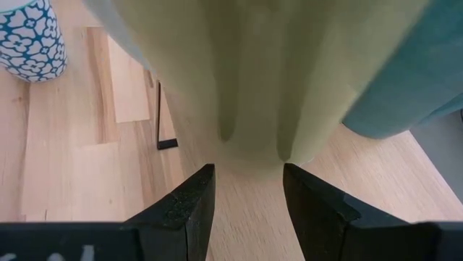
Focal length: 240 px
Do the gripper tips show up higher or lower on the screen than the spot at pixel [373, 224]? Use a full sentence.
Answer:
In the image, the gripper tips appear higher than the spot at pixel [373, 224].
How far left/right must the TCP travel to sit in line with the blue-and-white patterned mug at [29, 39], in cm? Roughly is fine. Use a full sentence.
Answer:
The left/right displacement of the blue-and-white patterned mug at [29, 39] relative to the tool tip is 21 centimeters left.
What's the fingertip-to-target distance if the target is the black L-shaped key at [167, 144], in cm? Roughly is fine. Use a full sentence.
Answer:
The distance from the fingertips to the black L-shaped key at [167, 144] is 21 centimeters.
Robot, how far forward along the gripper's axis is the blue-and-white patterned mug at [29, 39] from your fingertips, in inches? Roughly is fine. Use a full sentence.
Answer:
The forward offset of the blue-and-white patterned mug at [29, 39] from the gripper's fingertips along the gripper's axis is 6 inches.
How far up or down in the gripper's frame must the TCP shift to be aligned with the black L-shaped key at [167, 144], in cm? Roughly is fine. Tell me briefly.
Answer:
Move 6 centimeters down.
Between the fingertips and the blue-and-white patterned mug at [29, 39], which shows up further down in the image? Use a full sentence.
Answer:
The fingertips are further down in the image.
